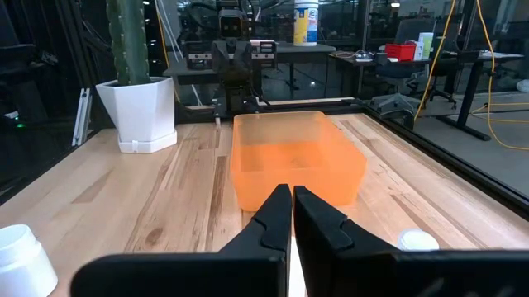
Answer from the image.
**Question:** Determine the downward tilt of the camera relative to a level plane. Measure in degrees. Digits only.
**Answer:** 25

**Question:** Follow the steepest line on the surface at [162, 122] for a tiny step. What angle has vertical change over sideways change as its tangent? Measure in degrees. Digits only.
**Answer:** 83

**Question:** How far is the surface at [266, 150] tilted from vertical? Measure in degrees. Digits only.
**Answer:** 90

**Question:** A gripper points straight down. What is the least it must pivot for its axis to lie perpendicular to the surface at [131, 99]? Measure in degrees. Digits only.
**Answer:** 86

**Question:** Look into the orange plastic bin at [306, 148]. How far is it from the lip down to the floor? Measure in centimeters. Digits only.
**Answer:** 7

